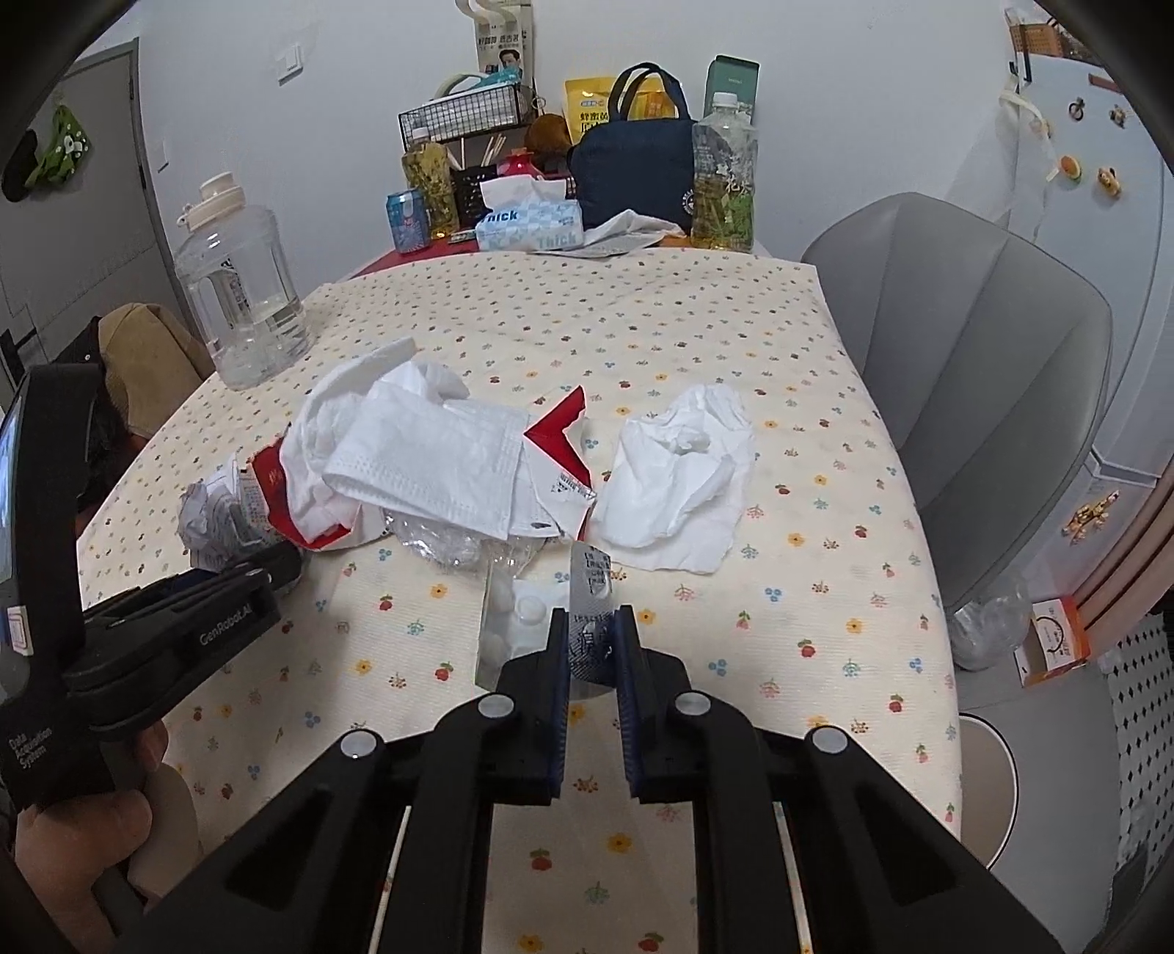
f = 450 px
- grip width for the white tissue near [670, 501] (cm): 6.7
